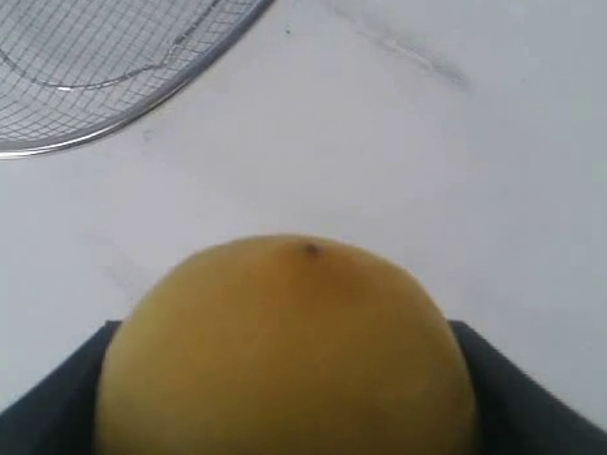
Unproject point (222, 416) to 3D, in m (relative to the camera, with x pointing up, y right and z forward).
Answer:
(-0.023, -0.010, 0.078)

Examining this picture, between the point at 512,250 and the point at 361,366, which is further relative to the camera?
the point at 512,250

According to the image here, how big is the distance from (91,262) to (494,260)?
18.8 cm

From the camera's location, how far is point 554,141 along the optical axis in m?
0.31

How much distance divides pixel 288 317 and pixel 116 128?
0.626 feet

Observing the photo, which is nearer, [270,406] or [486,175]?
[270,406]

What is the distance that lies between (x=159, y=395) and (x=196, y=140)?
24.3 cm

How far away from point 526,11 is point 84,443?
304 mm

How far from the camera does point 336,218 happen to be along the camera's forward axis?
303 mm

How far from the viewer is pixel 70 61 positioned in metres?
0.32

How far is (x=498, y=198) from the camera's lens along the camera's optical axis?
0.30 meters

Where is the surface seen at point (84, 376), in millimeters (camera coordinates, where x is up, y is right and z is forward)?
(-21, -32, 93)

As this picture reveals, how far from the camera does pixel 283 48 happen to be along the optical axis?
0.32 metres

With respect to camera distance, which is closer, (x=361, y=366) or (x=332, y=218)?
(x=361, y=366)

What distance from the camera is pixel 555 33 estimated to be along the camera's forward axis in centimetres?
31.7

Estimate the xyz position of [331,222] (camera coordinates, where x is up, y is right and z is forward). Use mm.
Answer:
(3, 13, 303)

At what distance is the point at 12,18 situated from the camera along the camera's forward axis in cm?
32.6

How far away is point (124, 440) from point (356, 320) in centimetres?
3.4

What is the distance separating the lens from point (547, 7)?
12.57 inches

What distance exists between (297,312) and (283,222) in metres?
0.22

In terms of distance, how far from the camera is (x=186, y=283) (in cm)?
9.3
